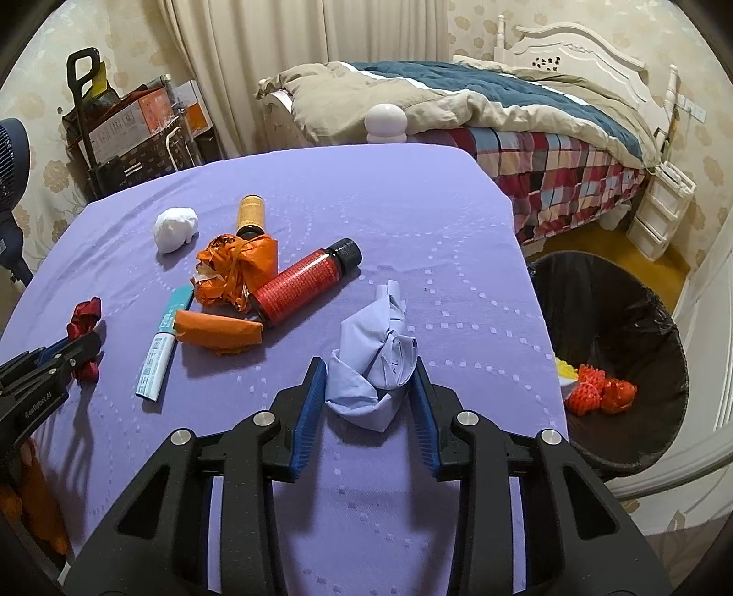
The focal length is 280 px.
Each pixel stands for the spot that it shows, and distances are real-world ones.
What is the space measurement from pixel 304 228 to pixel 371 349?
0.447 ft

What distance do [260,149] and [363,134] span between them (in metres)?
1.718

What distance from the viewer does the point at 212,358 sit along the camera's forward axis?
143mm

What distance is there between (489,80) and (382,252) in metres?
1.104

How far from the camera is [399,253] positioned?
186 millimetres

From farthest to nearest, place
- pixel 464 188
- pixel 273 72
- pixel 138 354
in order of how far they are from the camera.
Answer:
pixel 273 72 > pixel 464 188 > pixel 138 354

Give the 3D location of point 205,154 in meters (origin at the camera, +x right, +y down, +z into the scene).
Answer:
(-1.045, -0.913, 1.442)

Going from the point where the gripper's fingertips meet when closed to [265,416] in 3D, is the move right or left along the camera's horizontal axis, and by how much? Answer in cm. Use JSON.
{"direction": "left", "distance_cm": 3.1}

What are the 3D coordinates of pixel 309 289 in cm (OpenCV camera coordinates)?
(-3.2, -0.3, 15.4)

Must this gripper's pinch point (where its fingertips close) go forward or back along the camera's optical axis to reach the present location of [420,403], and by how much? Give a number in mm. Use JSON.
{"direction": "back", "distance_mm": 41}

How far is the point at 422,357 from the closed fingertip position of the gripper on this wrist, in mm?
28

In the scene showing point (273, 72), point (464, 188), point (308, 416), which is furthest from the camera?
point (273, 72)

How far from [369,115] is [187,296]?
319mm

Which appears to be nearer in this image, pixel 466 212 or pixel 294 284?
pixel 294 284

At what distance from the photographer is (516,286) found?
0.160 metres

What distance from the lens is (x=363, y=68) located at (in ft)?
2.817

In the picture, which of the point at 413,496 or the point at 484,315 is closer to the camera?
the point at 413,496

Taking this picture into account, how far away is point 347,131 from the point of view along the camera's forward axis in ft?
1.289

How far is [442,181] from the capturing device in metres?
0.251

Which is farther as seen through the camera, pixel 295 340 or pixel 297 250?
pixel 297 250

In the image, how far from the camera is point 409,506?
0.090 metres

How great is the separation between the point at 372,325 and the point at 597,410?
344 mm

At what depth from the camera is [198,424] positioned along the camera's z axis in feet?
0.383

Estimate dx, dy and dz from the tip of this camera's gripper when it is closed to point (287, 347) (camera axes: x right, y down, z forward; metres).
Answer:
(-0.044, -0.009, 0.017)

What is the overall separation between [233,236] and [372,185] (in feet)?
0.468

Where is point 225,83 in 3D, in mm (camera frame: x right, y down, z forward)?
(-905, -1357, 1246)

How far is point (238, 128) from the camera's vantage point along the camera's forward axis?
152.2 cm
